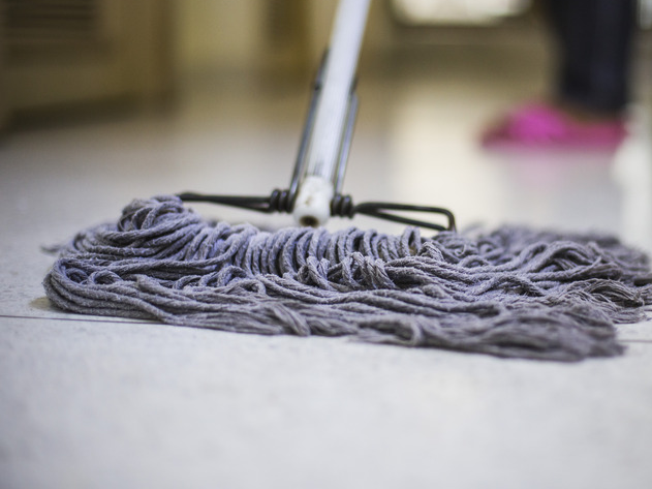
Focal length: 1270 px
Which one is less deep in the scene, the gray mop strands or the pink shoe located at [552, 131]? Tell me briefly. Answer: The gray mop strands is nearer the lens.
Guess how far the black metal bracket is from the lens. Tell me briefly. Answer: 105.3 cm, roughly.
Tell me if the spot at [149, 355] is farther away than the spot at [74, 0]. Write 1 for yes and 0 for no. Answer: 0
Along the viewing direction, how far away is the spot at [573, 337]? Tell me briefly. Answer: 85.0 cm or so.
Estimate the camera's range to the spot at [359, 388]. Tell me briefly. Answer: 80.6 cm, roughly.
